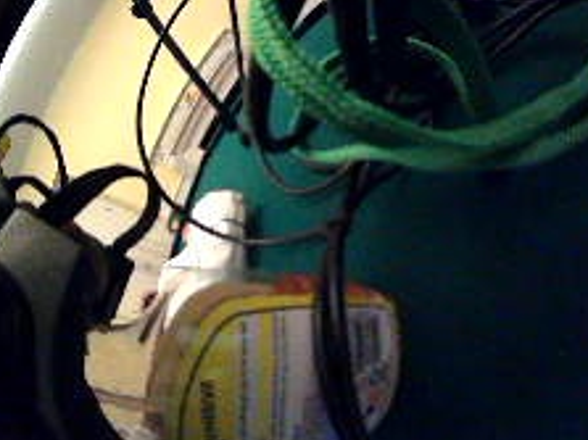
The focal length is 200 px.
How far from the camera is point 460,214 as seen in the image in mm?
82

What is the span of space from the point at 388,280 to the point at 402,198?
5.0 centimetres

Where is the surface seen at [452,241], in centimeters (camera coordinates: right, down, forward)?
(7.9, 1.3, 8.3)

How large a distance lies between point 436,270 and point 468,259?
0.017 m

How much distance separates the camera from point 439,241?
89mm

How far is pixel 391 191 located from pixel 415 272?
55 mm

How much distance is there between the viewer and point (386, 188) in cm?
12.7

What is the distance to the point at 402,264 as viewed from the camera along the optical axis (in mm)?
102

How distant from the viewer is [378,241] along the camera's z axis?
121mm

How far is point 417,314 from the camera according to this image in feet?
0.288

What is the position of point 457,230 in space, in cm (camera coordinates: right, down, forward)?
(8.1, 0.8, 8.2)

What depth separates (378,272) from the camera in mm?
115

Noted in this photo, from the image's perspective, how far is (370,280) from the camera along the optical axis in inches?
4.62

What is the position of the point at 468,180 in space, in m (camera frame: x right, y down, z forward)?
(0.092, -0.018, 0.082)

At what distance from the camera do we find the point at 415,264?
0.314ft
